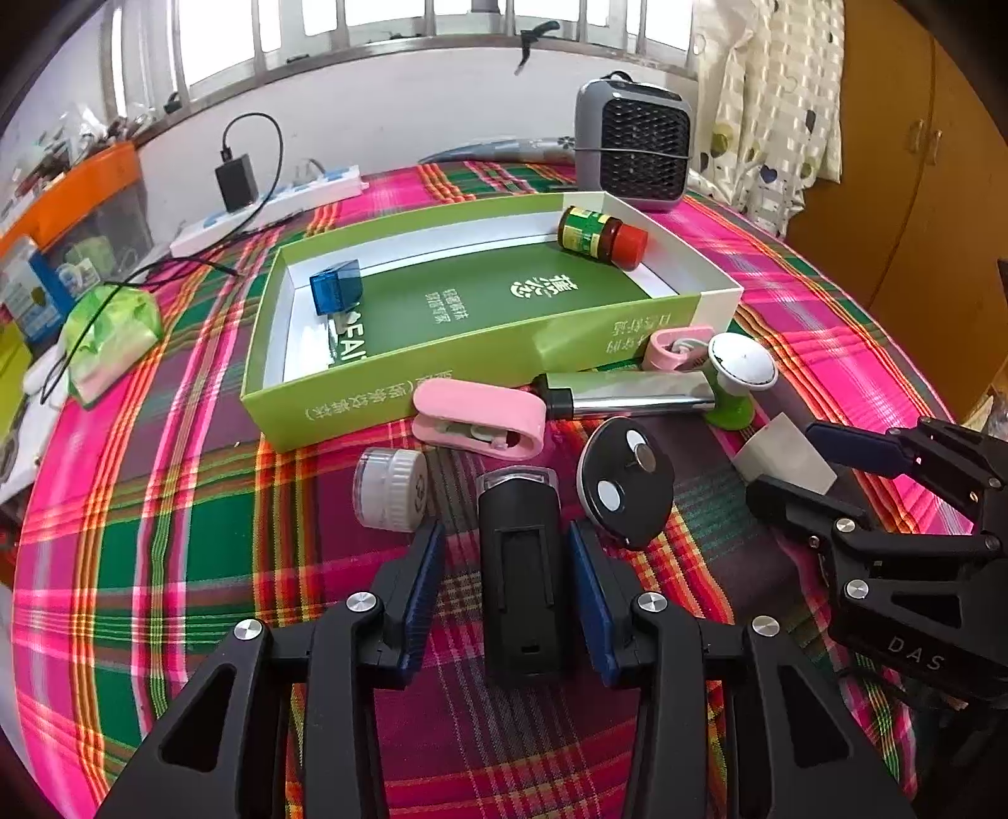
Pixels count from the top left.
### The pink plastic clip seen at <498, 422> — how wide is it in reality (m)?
0.025

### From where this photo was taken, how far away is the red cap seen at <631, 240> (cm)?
21.6

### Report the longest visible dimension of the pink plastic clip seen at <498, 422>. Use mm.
44

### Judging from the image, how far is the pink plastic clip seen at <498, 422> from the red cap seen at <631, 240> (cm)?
16.7

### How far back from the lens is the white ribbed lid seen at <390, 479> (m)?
0.111

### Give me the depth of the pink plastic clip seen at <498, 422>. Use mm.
130

